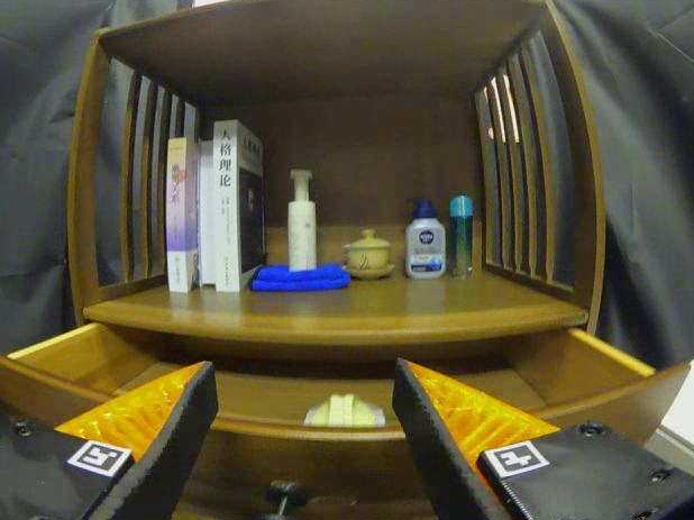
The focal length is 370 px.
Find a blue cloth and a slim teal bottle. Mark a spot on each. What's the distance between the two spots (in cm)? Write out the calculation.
Blue cloth: at (318, 279), depth ≈ 49.2 cm
Slim teal bottle: at (463, 211), depth ≈ 52.4 cm
Offset in the image plane ≈ 24.4 cm
Depth offset = 52.4 - 49.2 = 3.2 cm
Distance = sqrt(offset in the image plane^2 + depth offset^2) = sqrt(24.4^2 + 3.2^2) = 24.6 cm
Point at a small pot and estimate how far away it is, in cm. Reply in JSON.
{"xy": [367, 251], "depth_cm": 54.4}
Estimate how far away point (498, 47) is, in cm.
40.2
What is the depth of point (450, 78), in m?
0.527
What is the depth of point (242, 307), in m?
0.395
